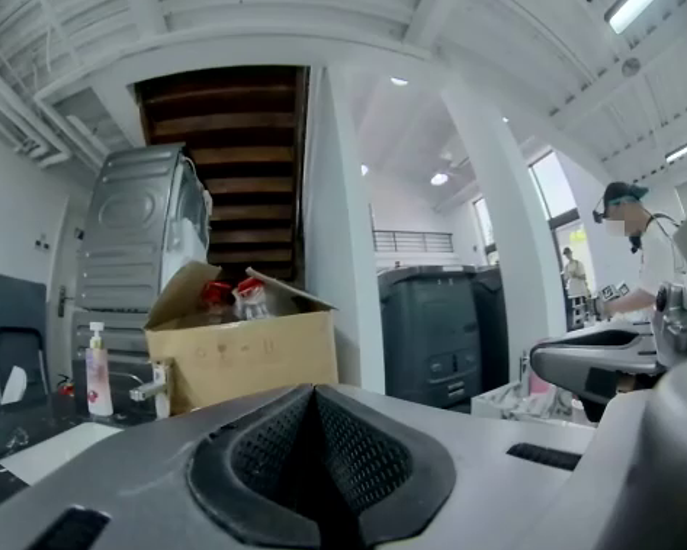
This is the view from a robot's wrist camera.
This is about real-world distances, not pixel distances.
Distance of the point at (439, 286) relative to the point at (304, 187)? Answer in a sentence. The straight-line distance between the point at (304, 187) and the point at (439, 286) is 1.60 meters.
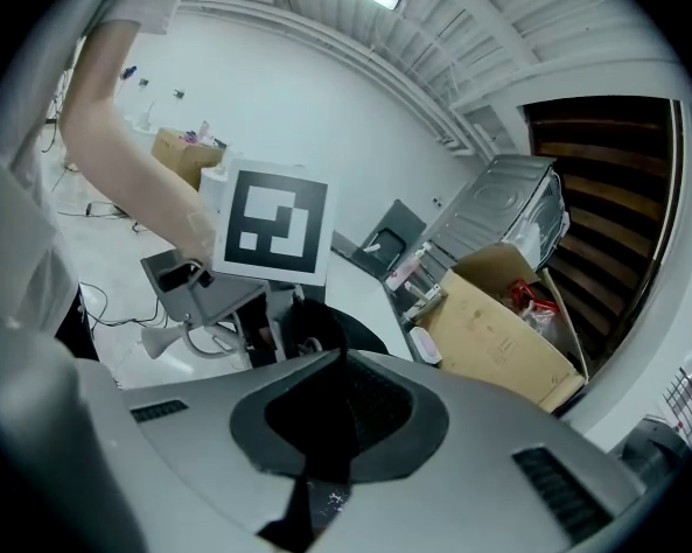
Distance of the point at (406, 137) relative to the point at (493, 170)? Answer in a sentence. The straight-line distance between the point at (493, 170) and the point at (406, 137) is 1.60 meters.
